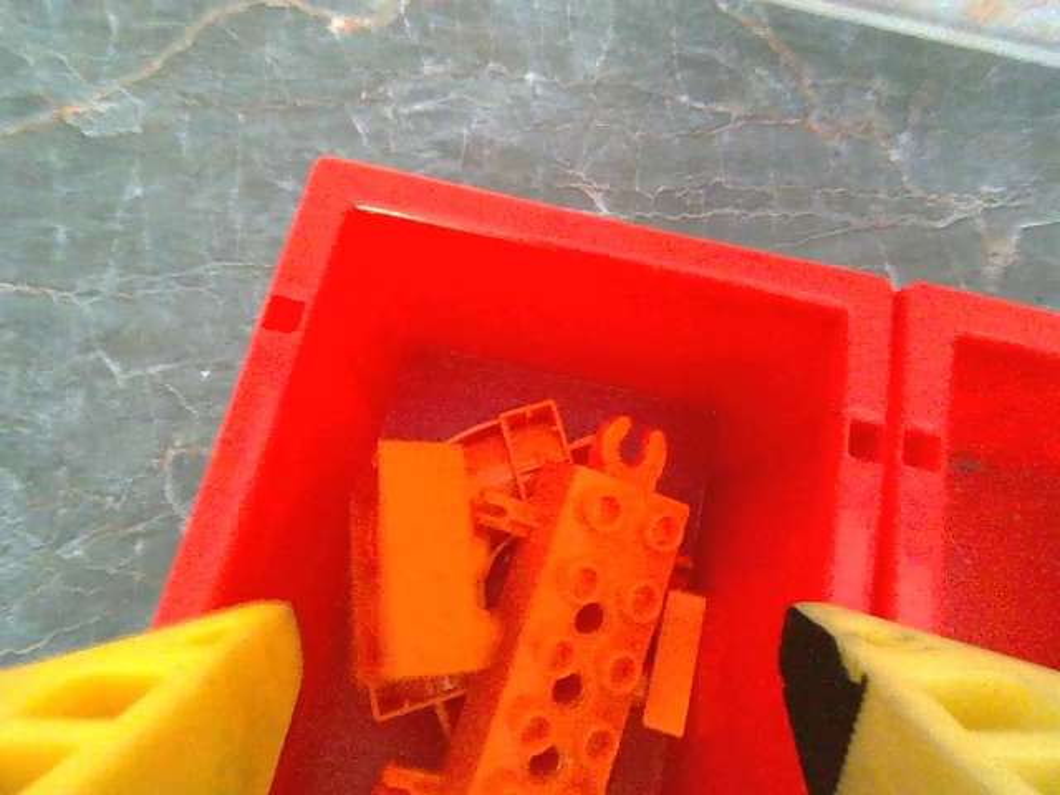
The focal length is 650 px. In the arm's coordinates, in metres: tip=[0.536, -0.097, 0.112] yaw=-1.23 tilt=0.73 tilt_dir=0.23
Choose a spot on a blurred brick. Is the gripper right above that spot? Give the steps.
Blurred brick: pixel (433, 572)
Spot straight below the gripper: (512, 622)
Offset right in the picture ~ -0.018 m
Offset up in the picture ~ 0.010 m
Picture right, in the arm's axes = (cos(yaw), sin(yaw)) = (cos(-1.23), sin(-1.23)) = (0.334, -0.942)
Picture up, in the arm's axes = (-sin(yaw), cos(yaw)) = (0.942, 0.334)
Move = offset right * picture right + offset up * picture up = -0.018 * (0.334, -0.942) + 0.010 * (0.942, 0.334) = (0.003, 0.020) m
Goal = tip + move = (0.536, -0.097) + (0.003, 0.020) = (0.539, -0.077) m
Length of the move = sqrt(0.003**2 + 0.020**2) = 0.02022 m
Lined up (within 0.02 m)? 0.02022 >= 0.02, so no
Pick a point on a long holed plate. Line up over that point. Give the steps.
Long holed plate: pixel (588, 648)
Spot straight below the gripper: (512, 622)
Offset right in the picture ~ 0.015 m
Offset up in the picture ~ -0.005 m
Picture right, in the arm's axes = (cos(yaw), sin(yaw)) = (cos(-1.23), sin(-1.23)) = (0.334, -0.942)
Picture up, in the arm's axes = (-sin(yaw), cos(yaw)) = (0.942, 0.334)
Move = offset right * picture right + offset up * picture up = 0.015 * (0.334, -0.942) + (-0.005) * (0.942, 0.334) = (0.000, -0.016) m
Goal = tip + move = (0.536, -0.097) + (0.000, -0.016) = (0.536, -0.113) m
Length of the move = sqrt(0.000**2 + (-0.016)**2) = 0.016 m
Lined up before moving (within 0.02 m)? 0.016 < 0.02, so yes
